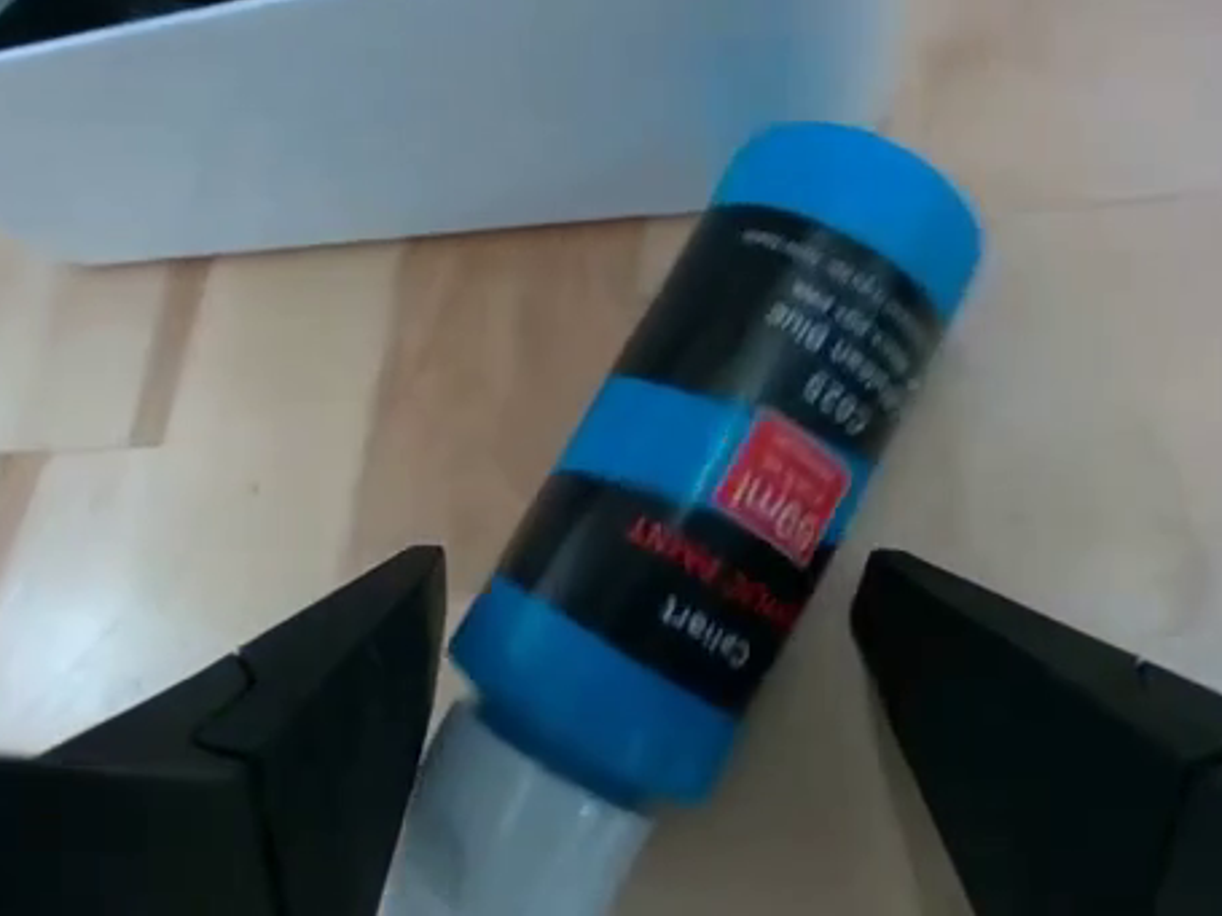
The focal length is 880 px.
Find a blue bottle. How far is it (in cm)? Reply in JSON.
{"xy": [627, 621], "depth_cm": 9.1}
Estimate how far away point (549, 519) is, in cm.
9.8
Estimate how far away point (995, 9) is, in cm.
13.6
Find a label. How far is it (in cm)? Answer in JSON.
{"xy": [788, 334], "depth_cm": 9.6}
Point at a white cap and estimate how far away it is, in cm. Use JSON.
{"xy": [519, 847], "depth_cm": 9.1}
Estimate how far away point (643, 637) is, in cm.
9.0
